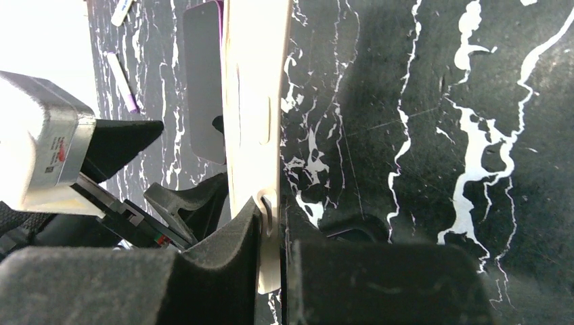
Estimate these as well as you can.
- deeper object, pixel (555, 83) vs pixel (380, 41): pixel (380, 41)
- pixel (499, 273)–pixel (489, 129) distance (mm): 68
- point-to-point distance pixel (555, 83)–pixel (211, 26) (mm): 258
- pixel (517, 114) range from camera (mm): 123
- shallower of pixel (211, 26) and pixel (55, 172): pixel (55, 172)
